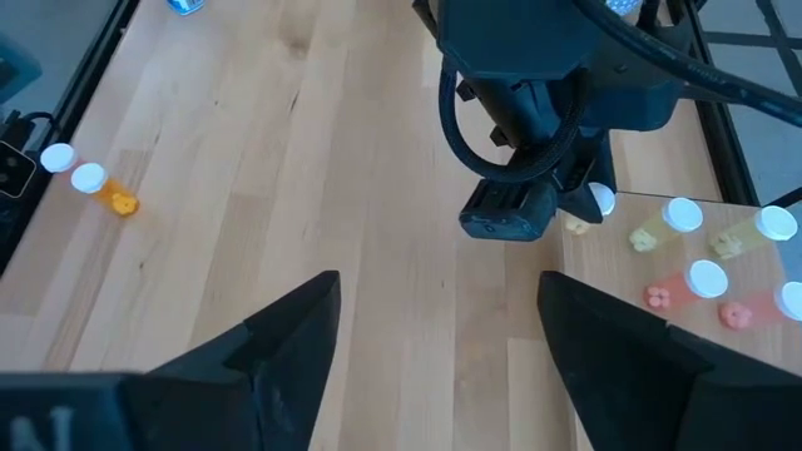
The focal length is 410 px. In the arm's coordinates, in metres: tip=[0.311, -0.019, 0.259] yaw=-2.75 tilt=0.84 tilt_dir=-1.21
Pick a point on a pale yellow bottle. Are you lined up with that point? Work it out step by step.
Pale yellow bottle: pixel (770, 227)
Going straight down, the gripper lands at: (400, 388)
Error right in the image ≈ 0.278 m
Error up in the image ≈ 0.106 m
Image right, in the arm's axes = (cos(yaw), sin(yaw)) = (cos(-2.75), sin(-2.75)) = (-0.924, -0.382)
Image up, in the arm's axes = (-sin(yaw), cos(yaw)) = (0.382, -0.924)
Move = error right × image right + error up × image up = 0.278 × (-0.924, -0.382) + 0.106 × (0.382, -0.924) = (-0.216, -0.204) m
New position = tip + move = (0.311, -0.019) + (-0.216, -0.204) = (0.095, -0.223) m
Distance to move = √((-0.216)² + (-0.204)²) = 0.297 m
Lined up (within 0.02 m)? 0.297 ≥ 0.02, so no
